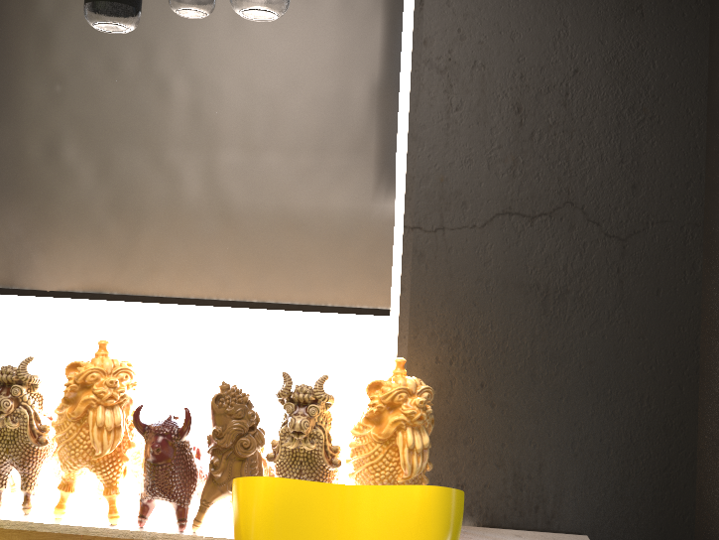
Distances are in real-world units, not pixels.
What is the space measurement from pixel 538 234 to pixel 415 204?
492 mm

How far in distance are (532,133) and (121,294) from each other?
1.86m

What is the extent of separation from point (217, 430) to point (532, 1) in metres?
2.04

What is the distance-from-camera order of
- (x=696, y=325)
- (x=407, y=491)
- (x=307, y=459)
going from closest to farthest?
(x=407, y=491)
(x=307, y=459)
(x=696, y=325)

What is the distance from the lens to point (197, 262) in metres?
3.75

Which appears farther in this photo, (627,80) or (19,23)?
(19,23)

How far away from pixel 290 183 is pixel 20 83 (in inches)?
50.4

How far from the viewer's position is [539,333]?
342cm

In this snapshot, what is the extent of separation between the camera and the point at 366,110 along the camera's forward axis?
371 cm

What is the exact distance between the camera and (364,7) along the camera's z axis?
3.72m

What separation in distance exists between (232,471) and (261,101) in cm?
158

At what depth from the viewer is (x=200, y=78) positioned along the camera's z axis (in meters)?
3.77

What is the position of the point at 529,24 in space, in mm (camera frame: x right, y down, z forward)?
(671, -972, 3446)

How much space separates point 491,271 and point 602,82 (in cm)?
86

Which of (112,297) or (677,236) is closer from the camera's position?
(677,236)

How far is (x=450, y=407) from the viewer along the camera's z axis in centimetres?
344

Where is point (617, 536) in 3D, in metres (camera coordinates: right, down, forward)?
(0.98, 1.01, 3.38)

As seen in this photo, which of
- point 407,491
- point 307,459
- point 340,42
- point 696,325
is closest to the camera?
point 407,491

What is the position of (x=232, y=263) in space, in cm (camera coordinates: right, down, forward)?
(-54, -3, 374)

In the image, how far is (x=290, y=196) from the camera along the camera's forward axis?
3723 mm

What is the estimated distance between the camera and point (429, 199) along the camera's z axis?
3.46m

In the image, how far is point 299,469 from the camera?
3094mm

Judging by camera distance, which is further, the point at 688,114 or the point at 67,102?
the point at 67,102
